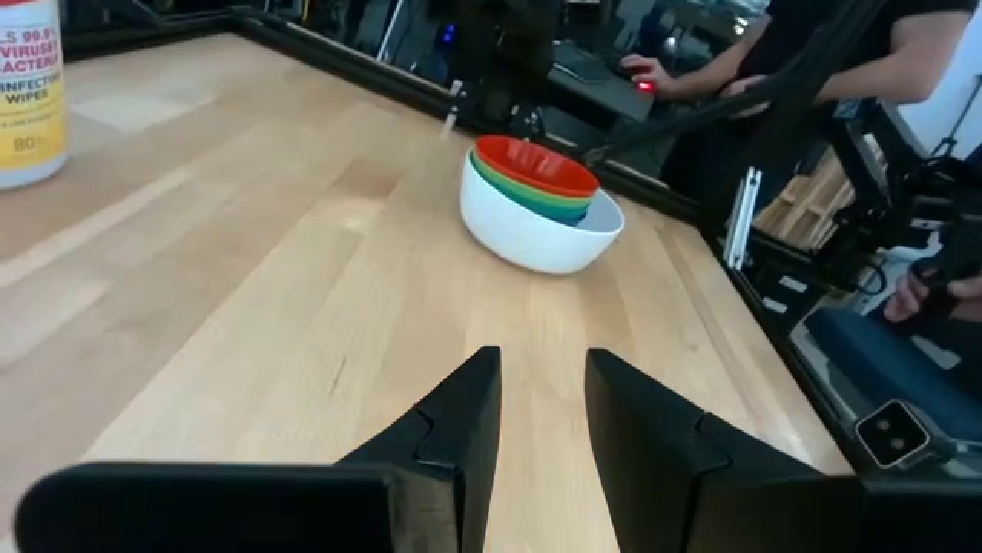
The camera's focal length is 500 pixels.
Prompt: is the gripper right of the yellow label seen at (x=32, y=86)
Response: Yes.

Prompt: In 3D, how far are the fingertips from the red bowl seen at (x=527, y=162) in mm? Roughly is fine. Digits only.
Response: 392

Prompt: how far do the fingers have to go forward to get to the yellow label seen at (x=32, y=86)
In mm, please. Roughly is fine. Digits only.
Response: 185

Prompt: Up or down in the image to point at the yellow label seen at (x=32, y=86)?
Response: up

